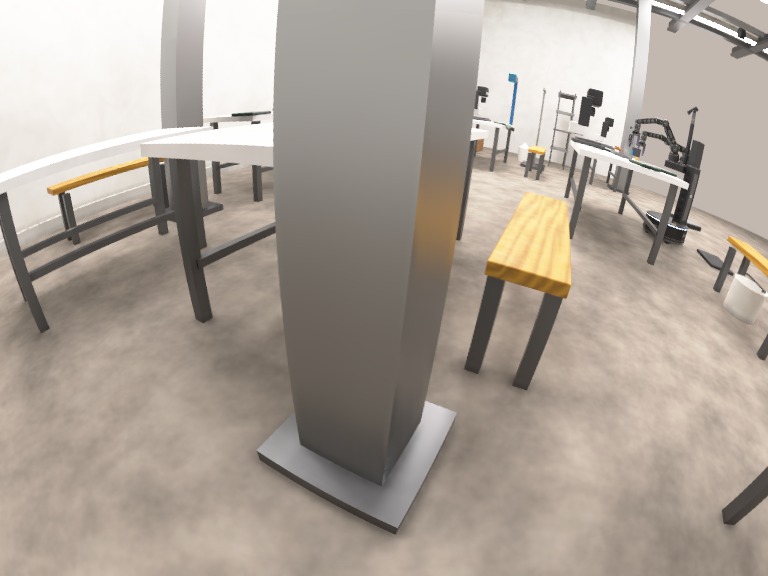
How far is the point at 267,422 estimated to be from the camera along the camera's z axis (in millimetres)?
1032

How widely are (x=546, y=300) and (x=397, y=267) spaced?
735 mm

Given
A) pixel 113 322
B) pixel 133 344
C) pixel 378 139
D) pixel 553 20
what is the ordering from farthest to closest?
pixel 553 20 → pixel 113 322 → pixel 133 344 → pixel 378 139

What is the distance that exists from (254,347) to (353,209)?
101.6cm

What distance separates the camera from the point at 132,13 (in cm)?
222.1

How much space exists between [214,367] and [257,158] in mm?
819

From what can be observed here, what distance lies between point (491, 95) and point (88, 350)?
10.192 meters

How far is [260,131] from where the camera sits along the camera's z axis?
3.718ft

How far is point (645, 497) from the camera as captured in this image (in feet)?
2.549

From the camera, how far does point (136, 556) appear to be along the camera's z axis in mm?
557

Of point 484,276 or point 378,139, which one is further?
point 484,276

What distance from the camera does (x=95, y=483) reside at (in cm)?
69.4

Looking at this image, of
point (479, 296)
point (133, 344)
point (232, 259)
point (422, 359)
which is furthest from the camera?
point (232, 259)

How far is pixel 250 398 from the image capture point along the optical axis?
1.111 metres

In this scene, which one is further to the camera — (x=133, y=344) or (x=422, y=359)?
(x=133, y=344)

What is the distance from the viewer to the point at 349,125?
0.461 m

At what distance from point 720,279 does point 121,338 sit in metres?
4.238

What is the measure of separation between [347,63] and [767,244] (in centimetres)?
1079.2

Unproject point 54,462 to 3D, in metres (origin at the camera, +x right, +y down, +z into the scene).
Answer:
(-1.066, 0.564, 0.693)

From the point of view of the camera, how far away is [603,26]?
6.198 metres

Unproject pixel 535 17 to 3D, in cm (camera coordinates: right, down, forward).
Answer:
(403.7, -720.8, 693.6)

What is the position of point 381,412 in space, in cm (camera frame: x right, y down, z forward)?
(-0.5, 25.1, 68.6)
